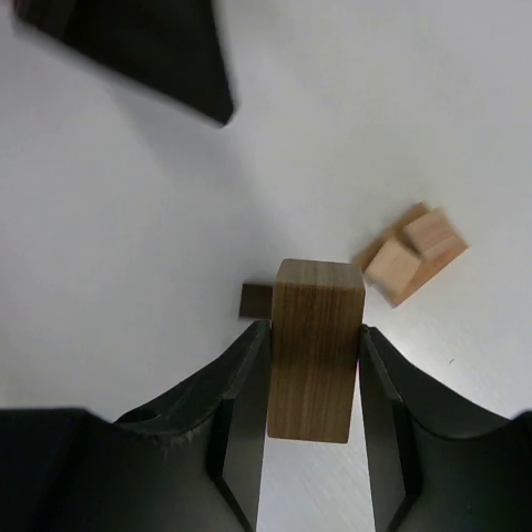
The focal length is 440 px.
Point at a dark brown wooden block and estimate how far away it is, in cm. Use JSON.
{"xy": [318, 296], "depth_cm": 13.7}
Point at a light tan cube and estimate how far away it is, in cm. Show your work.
Position in the image: (395, 265)
Edge pixels: (380, 285), (408, 248)
Apparent size = √((408 - 380)² + (285 - 248)²) = 46 px
Real size ≈ 3.3 cm
Distance from the camera = focal length × real size / apparent size = 440 × 3.3 / 46 = 31.6 cm
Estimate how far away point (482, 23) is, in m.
0.38
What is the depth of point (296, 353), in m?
0.14
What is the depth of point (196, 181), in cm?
36.6
